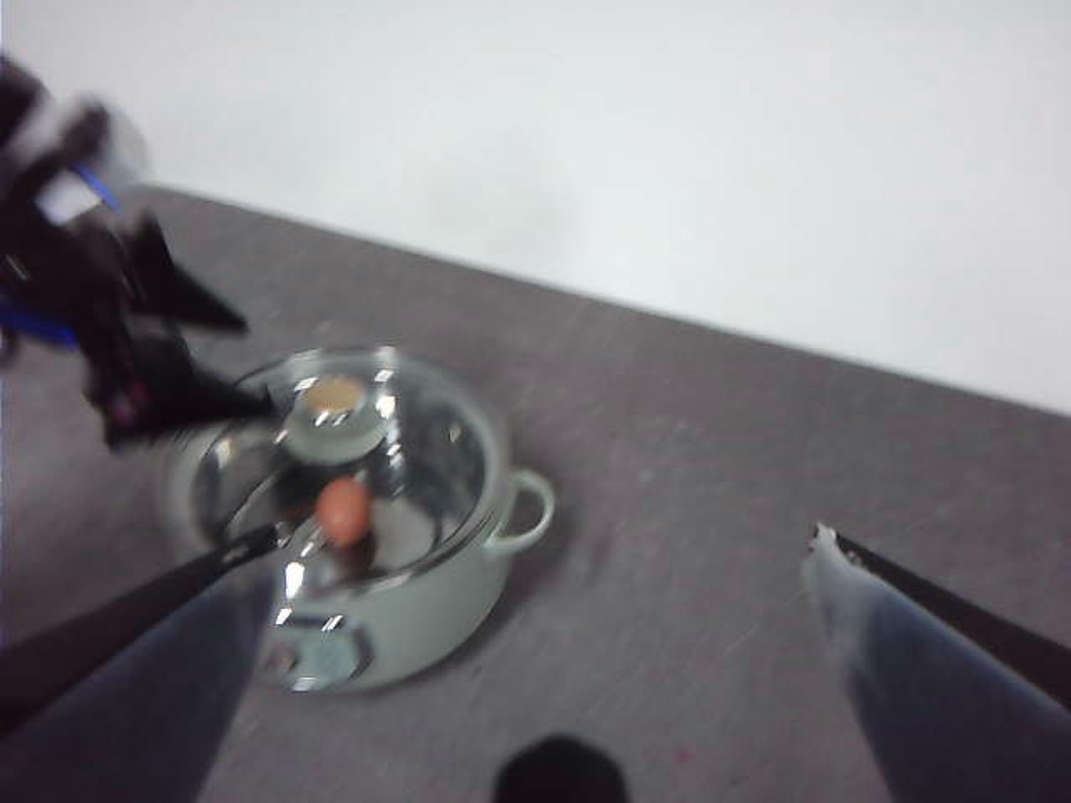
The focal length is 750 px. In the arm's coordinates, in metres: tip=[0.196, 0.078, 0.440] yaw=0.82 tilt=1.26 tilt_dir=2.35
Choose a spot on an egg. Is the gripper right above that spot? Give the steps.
Egg: pixel (343, 507)
Going straight down, the gripper lands: below the image
Error right in the image ≈ -0.110 m
Error up in the image ≈ 0.280 m
Image right, in the arm's axes = (cos(yaw), sin(yaw)) = (cos(0.82), sin(0.82)) = (0.682, 0.731)
Image up, in the arm's axes = (-sin(yaw), cos(yaw)) = (-0.731, 0.682)
Move = error right * image right + error up * image up = -0.110 * (0.682, 0.731) + 0.280 * (-0.731, 0.682) = (-0.280, 0.111) m
New position = tip + move = (0.196, 0.078) + (-0.280, 0.111) = (-0.084, 0.189) m
Distance to move = sqrt((-0.280)^2 + 0.111^2) = 0.301 m
Lined up (within 0.02 m)? 0.301 >= 0.02, so no
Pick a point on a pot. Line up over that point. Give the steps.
Pot: pixel (419, 586)
Going straight down, the gripper lands: below the image
Error right in the image ≈ -0.047 m
Error up in the image ≈ 0.206 m
Image right, in the arm's axes = (cos(yaw), sin(yaw)) = (cos(0.82), sin(0.82)) = (0.682, 0.731)
Image up, in the arm's axes = (-sin(yaw), cos(yaw)) = (-0.731, 0.682)
Move = error right * image right + error up * image up = -0.047 * (0.682, 0.731) + 0.206 * (-0.731, 0.682) = (-0.183, 0.106) m
New position = tip + move = (0.196, 0.078) + (-0.183, 0.106) = (0.013, 0.184) m
Distance to move = sqrt((-0.183)^2 + 0.106^2) = 0.211 m
Lined up already (within 0.02 m)? 0.211 >= 0.02, so no
